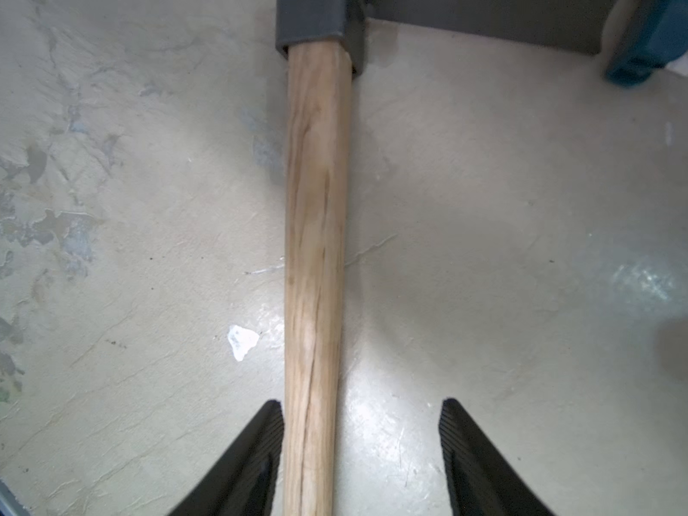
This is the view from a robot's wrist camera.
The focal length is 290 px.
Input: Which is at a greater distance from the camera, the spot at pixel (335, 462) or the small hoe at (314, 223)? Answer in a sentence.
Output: Of the pair the spot at pixel (335, 462) and the small hoe at (314, 223), the one farther out is the spot at pixel (335, 462).
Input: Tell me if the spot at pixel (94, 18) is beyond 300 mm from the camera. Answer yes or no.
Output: No
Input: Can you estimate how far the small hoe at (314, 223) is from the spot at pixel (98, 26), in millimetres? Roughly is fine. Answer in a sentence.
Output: distance from the spot at pixel (98, 26) to the small hoe at (314, 223) is roughly 168 mm
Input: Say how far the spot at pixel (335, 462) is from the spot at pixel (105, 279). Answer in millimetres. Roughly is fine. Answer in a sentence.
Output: In the real scene, the spot at pixel (335, 462) and the spot at pixel (105, 279) are separated by 160 mm, point to point.
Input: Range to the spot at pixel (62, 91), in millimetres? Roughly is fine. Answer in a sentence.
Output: In camera coordinates, the spot at pixel (62, 91) has a depth of 174 mm.
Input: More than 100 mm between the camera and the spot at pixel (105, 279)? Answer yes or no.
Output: Yes
